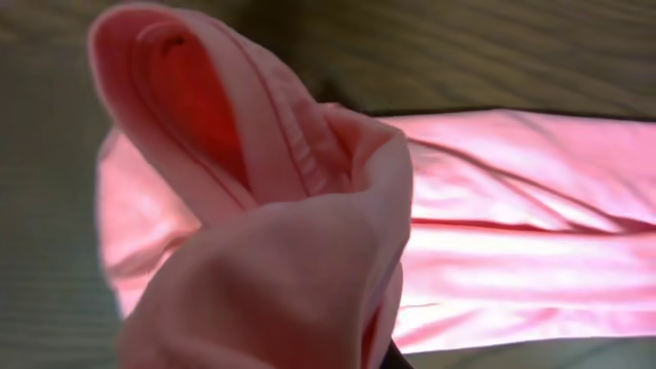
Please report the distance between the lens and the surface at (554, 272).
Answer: approximately 270 millimetres
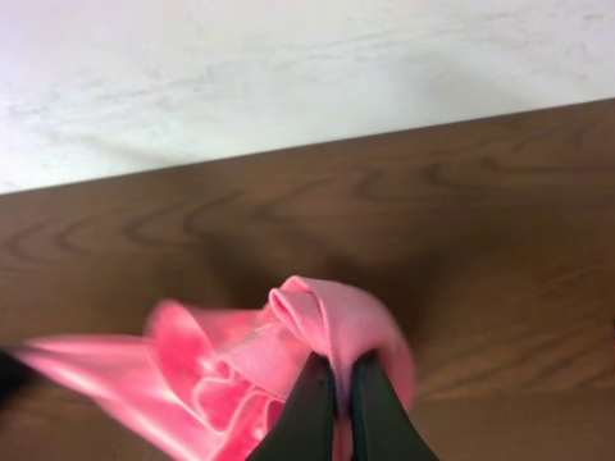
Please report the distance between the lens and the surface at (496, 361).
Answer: approximately 401 millimetres
